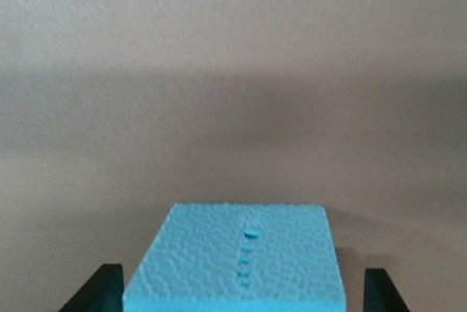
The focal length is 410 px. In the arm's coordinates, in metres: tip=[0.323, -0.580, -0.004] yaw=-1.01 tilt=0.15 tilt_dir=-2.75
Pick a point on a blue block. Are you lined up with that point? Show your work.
Blue block: at (237, 285)
Spot straight below the gripper: (245, 283)
Gap right in the picture: about 0.004 m
Gap up in the picture: about 0.034 m
Picture right, in the arm's axes = (cos(yaw), sin(yaw)) = (cos(-1.01), sin(-1.01)) = (0.532, -0.847)
Picture up, in the arm's axes = (-sin(yaw), cos(yaw)) = (0.847, 0.532)
Move = gap right * picture right + gap up * picture up = 0.004 * (0.532, -0.847) + 0.034 * (0.847, 0.532) = (0.031, 0.015) m
Goal = tip + move = (0.323, -0.580) + (0.031, 0.015) = (0.354, -0.565) m
Length of the move = sqrt(0.031^2 + 0.015^2) = 0.034 m
Lined up (within 0.02 m)? 0.034 >= 0.02, so no
